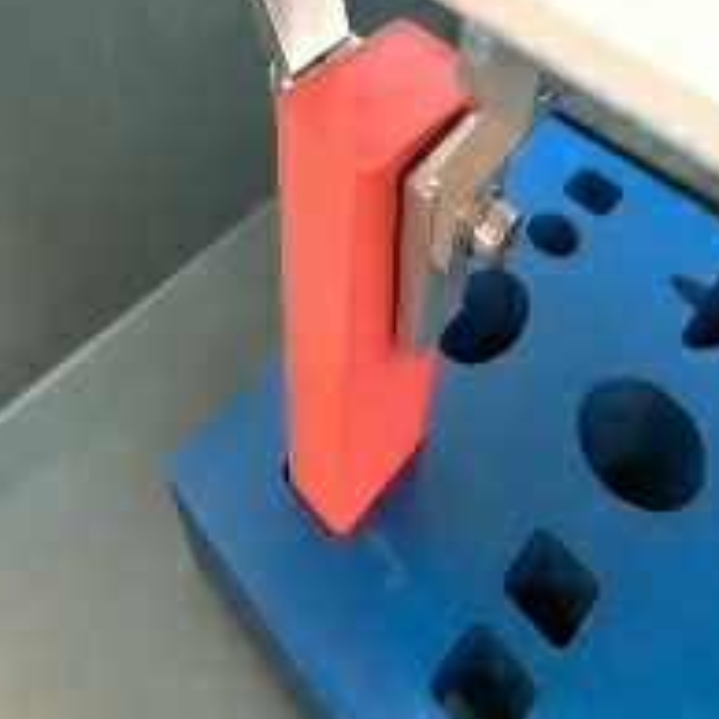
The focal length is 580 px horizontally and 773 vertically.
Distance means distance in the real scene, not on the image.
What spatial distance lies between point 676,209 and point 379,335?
187mm

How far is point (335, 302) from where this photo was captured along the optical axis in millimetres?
127

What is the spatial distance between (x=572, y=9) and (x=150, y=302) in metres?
0.265

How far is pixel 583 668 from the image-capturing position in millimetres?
158

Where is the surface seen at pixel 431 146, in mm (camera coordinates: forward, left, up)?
(116, -14, 31)

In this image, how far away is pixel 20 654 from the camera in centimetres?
20.7

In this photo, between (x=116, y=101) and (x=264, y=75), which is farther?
(x=264, y=75)

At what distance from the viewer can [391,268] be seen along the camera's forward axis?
128mm

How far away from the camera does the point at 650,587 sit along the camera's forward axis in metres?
0.169

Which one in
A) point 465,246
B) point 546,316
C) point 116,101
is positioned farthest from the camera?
point 116,101

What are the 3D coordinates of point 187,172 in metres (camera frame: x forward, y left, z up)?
(0.301, 0.090, 0.073)

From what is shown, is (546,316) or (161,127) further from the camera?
(161,127)

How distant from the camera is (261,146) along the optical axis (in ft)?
1.076

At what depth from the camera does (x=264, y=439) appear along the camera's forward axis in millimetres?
198

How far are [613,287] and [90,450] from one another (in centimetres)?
22.8

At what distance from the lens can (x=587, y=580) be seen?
0.573 ft

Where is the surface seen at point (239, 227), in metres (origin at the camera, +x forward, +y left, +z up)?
(0.329, 0.068, 0.056)

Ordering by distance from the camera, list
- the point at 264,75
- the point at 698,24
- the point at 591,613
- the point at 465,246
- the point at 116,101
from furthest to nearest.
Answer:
the point at 264,75
the point at 116,101
the point at 591,613
the point at 465,246
the point at 698,24

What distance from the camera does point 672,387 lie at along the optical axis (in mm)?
210

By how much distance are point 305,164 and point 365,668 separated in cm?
10.4

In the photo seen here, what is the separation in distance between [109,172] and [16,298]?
0.060m

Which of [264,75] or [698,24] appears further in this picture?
[264,75]

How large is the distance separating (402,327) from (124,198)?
19.8 centimetres
